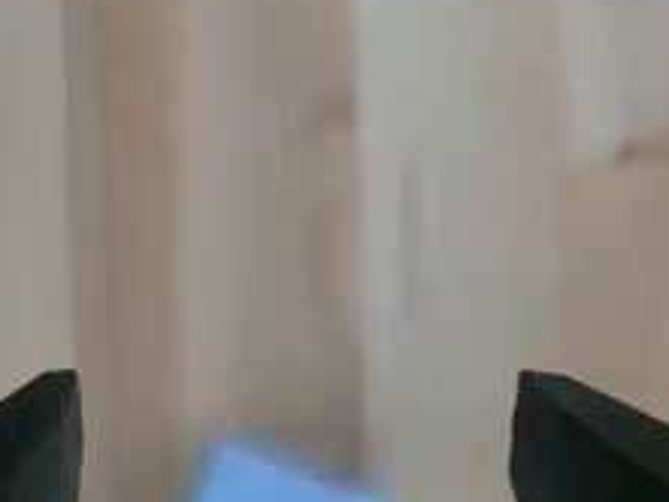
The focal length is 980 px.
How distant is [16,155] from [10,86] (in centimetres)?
1.9

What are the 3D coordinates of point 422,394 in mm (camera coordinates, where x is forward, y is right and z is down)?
(225, 19, 32)

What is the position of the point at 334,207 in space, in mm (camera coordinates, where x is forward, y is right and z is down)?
(235, -1, -10)

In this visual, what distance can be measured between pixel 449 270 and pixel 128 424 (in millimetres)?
86

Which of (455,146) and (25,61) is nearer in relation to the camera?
(455,146)

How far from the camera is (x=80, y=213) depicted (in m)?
0.247

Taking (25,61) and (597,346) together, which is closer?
(597,346)

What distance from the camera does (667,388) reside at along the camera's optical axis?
0.709ft

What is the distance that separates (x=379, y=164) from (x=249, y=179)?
0.104 ft

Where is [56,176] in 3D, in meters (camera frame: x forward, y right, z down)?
(0.250, -0.073, -0.019)

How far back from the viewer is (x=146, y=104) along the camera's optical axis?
24.8 centimetres

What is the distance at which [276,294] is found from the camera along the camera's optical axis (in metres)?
0.235

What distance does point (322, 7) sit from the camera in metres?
0.243

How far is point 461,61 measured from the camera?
0.768 feet

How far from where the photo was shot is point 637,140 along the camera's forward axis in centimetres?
22.4

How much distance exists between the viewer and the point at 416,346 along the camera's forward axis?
8.93 inches

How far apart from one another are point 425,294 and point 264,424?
0.048 m

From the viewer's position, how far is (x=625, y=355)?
0.717 feet

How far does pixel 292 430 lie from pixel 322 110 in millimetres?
77

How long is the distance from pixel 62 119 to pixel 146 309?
5.6 cm
